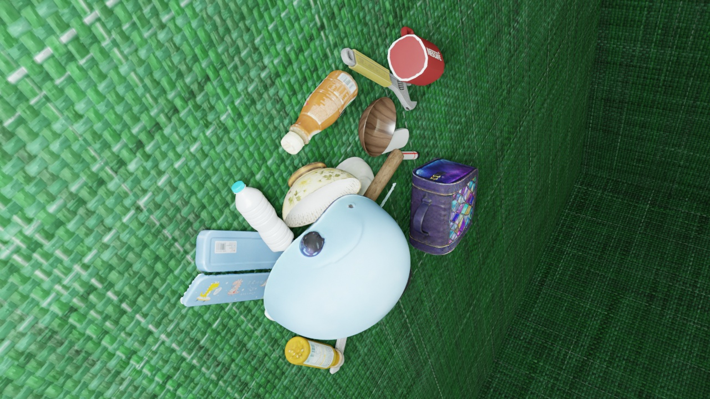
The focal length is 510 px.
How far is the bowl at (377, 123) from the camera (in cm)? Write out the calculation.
Endpoints: (389, 98), (368, 155)
Physical size ≈ 12.0 cm
Size in pixels = √((389 − 368)² + (155 − 98)²) = 61 px
Depth = focal length × physical size ÷ size in pixels = 510 × 12.0 ÷ 61 = 100.3 cm
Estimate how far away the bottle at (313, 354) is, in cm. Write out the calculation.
Endpoints: (284, 348), (343, 357)
Physical size ≈ 12.3 cm
Size in pixels = √((343 − 284)² + (357 − 348)²) = 60 px
Depth = focal length × physical size ÷ size in pixels = 510 × 12.3 ÷ 60 = 104.5 cm
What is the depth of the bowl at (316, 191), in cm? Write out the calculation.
Endpoints: (283, 220), (352, 174)
Physical size ≈ 13.8 cm
Size in pixels = √((352 − 283)² + (220 − 174)²) = 83 px
Depth = focal length × physical size ÷ size in pixels = 510 × 13.8 ÷ 83 = 84.8 cm
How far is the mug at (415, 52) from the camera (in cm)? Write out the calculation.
Endpoints: (391, 44), (440, 77)
Physical size ≈ 11.7 cm
Size in pixels = √((440 − 391)² + (77 − 44)²) = 59 px
Depth = focal length × physical size ÷ size in pixels = 510 × 11.7 ÷ 59 = 101.1 cm
